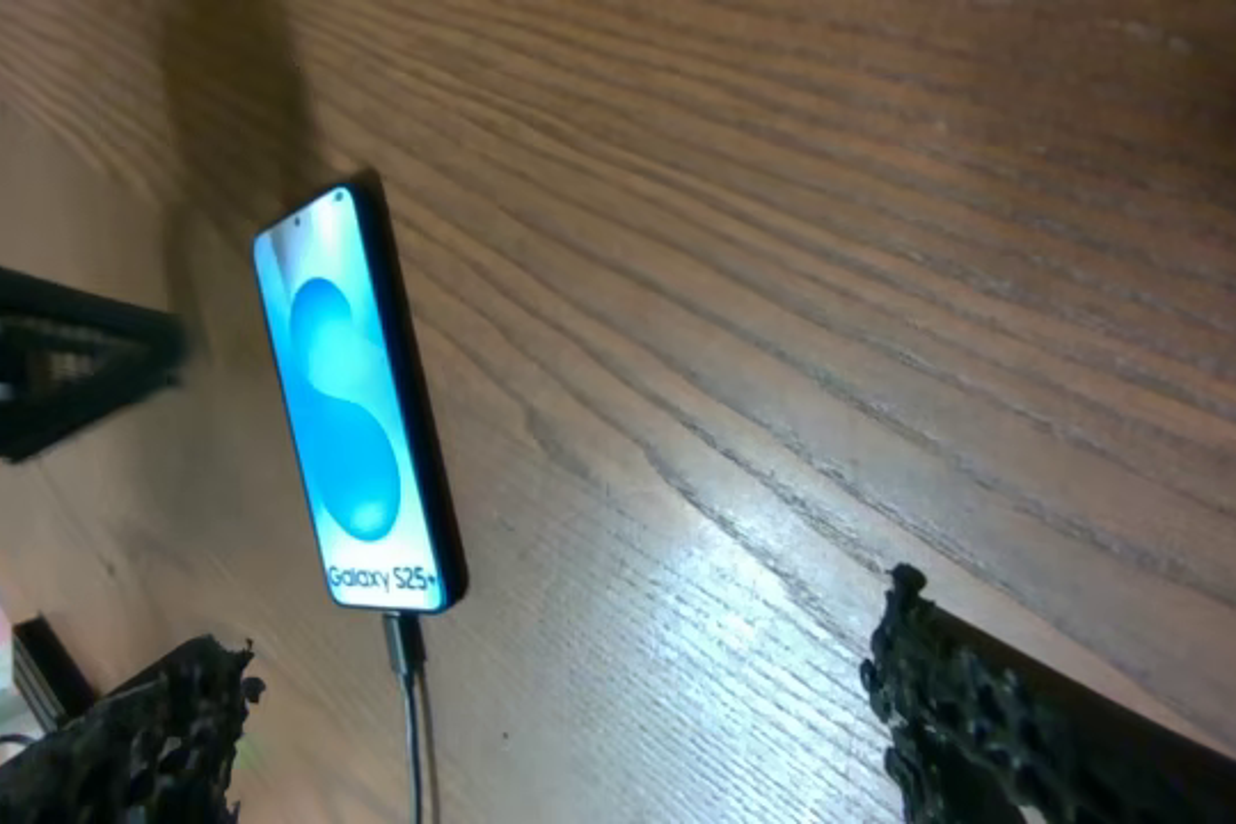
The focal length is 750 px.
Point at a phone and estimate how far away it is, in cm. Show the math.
Position in the image: (333, 289)
Edges: (312, 200), (402, 609)
Size in the image = √((402 - 312)² + (609 - 200)²) = 419 px
True size ≈ 15.3 cm
Distance = focal length × true size / size in the image = 750 × 15.3 / 419 = 27.4 cm
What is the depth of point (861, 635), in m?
0.088
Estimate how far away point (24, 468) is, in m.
0.553
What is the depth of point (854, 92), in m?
0.161
